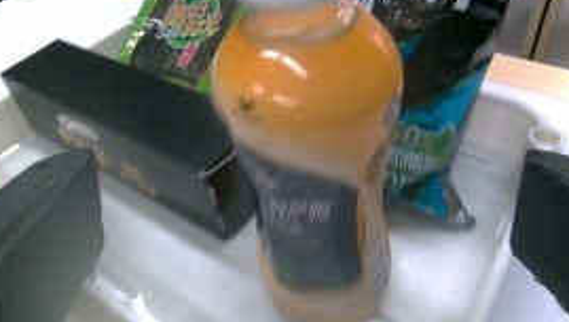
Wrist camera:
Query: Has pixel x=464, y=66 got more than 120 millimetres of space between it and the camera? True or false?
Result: True.
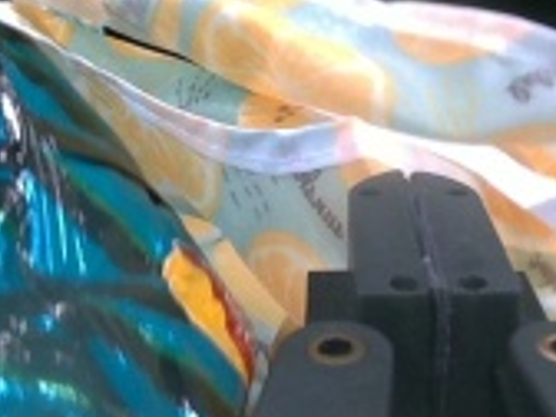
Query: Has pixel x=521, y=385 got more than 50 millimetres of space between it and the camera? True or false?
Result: True.
